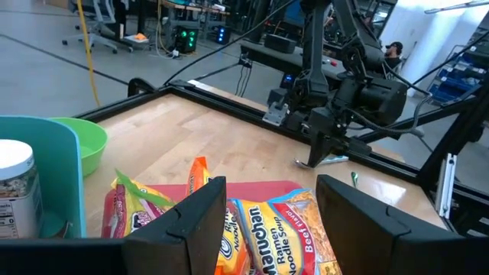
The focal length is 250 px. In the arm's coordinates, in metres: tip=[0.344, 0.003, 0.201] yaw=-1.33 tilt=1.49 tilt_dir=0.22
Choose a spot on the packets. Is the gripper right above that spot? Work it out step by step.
Packets: at (267, 228)
Going straight down, the gripper lands: below the picture
Gap right in the picture ≈ 0.051 m
Gap up in the picture ≈ 0.114 m
Picture right, in the arm's axes = (cos(yaw), sin(yaw)) = (cos(-1.33), sin(-1.33)) = (0.238, -0.971)
Picture up, in the arm's axes = (-sin(yaw), cos(yaw)) = (0.971, 0.238)
Move = gap right × picture right + gap up × picture up = 0.051 × (0.238, -0.971) + 0.114 × (0.971, 0.238) = (0.123, -0.022) m
Goal = tip + move = (0.344, 0.003) + (0.123, -0.022) = (0.467, -0.019) m
Distance to move = √(0.123² + (-0.022)²) = 0.125 m
Lined up (within 0.02 m)? 0.125 ≥ 0.02, so no
